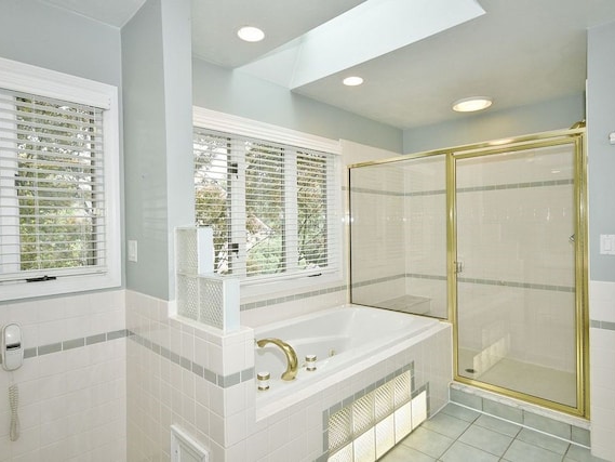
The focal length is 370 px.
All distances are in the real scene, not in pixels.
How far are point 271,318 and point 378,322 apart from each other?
94 cm

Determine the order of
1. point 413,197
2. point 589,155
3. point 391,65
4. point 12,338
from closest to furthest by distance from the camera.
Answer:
point 12,338, point 589,155, point 391,65, point 413,197

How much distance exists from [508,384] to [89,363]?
2.68 m

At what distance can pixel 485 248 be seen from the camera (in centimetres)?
285

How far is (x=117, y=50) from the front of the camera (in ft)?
6.67

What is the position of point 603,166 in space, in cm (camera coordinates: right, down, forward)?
(161, -35, 201)

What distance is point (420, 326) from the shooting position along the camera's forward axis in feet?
8.88

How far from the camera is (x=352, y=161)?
3496 mm

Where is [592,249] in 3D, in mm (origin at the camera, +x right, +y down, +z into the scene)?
(1590, 102, 2057)

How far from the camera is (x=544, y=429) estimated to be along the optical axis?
2.35 metres

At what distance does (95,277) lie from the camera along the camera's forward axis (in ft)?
6.41

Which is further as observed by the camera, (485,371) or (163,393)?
(485,371)

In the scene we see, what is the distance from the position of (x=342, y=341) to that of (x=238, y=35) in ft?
7.79

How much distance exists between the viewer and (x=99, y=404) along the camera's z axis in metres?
1.96

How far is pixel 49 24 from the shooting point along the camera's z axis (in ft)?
5.98

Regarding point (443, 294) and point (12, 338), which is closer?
point (12, 338)

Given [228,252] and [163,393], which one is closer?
[163,393]

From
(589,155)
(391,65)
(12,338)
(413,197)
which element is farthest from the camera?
(413,197)

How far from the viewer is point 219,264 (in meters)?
2.56

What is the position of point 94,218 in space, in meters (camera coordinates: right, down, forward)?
(-1.15, -0.07, 2.00)

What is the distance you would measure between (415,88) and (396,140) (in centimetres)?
117

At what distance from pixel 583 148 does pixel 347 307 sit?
205 cm

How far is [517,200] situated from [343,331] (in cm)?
170
